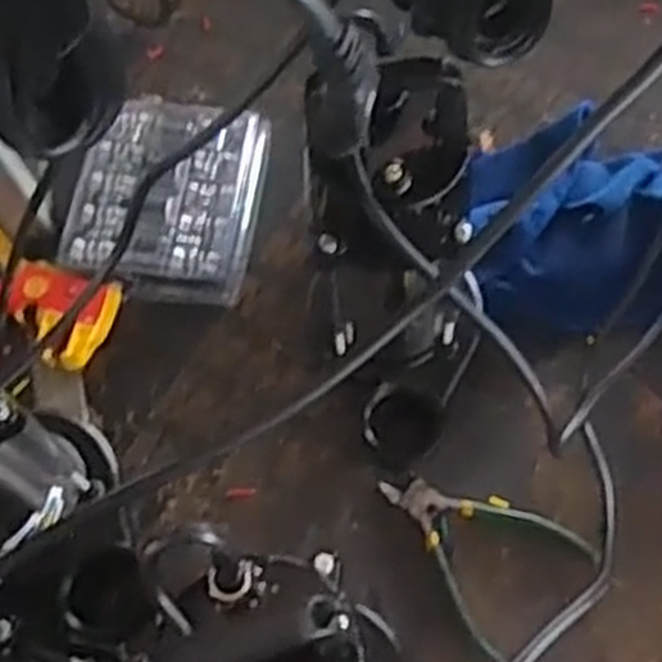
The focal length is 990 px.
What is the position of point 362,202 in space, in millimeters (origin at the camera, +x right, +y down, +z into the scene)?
(16, -65, 494)

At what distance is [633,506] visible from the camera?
2.259 ft

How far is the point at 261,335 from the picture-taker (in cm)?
75.4

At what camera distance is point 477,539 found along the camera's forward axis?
2.233 ft

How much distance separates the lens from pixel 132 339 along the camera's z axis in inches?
30.16

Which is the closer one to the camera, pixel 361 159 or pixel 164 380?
pixel 361 159

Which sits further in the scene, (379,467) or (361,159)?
(379,467)

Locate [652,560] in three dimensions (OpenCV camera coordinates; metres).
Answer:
(0.220, 0.156, 0.674)

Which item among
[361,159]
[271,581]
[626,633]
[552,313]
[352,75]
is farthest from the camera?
[552,313]

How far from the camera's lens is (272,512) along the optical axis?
0.705 m

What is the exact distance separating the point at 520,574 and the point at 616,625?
0.070 m

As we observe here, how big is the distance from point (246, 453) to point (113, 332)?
0.141m

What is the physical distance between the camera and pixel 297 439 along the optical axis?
71.4cm

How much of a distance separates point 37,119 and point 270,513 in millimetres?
361

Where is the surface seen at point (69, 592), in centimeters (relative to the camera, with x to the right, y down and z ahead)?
(-15.5, 15.6, 62.5)

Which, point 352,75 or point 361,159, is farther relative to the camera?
point 361,159

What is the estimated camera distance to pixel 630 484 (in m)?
0.696

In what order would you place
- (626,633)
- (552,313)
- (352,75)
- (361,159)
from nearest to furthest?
(352,75) → (361,159) → (626,633) → (552,313)

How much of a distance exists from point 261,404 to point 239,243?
5.17 inches

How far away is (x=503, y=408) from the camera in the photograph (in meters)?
0.695

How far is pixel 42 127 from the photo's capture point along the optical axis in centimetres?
43.5

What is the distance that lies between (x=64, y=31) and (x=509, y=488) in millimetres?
456

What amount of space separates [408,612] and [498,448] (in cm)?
12.5
